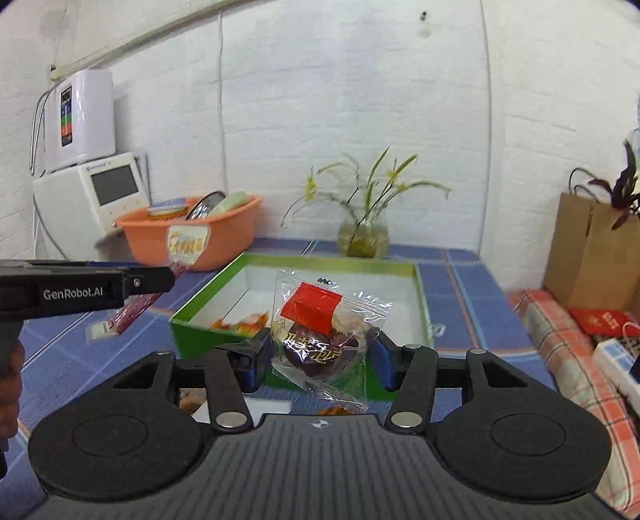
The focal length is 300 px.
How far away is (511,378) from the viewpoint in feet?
0.222

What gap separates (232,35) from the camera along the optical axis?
594 mm

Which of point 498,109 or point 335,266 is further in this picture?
point 498,109

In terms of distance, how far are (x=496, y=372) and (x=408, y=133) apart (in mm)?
646

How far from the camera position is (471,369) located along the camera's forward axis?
0.245 feet

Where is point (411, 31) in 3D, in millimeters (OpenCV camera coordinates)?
(204, -527, 512)

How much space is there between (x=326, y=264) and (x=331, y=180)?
0.309 m

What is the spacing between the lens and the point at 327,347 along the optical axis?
0.399 ft

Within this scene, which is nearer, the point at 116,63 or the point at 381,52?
the point at 381,52

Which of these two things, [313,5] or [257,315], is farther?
[313,5]

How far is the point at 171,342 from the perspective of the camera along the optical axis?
367mm

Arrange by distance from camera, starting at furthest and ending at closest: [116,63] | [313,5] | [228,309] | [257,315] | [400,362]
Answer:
[116,63], [313,5], [228,309], [257,315], [400,362]

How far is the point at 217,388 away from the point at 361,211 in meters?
0.556

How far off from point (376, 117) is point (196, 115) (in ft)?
1.590

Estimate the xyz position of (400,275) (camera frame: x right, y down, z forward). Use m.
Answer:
(0.119, 0.023, 0.443)

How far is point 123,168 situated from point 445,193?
896 millimetres

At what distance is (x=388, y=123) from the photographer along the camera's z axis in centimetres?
61.6

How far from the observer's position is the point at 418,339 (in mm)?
329

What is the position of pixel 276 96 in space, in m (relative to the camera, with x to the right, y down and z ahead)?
(-0.112, -0.400, 0.645)

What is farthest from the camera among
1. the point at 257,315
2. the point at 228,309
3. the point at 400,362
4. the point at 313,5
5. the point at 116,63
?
the point at 116,63

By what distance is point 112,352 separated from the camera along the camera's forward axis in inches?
13.22

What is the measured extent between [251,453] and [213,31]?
906mm

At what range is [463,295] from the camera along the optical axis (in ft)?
1.562
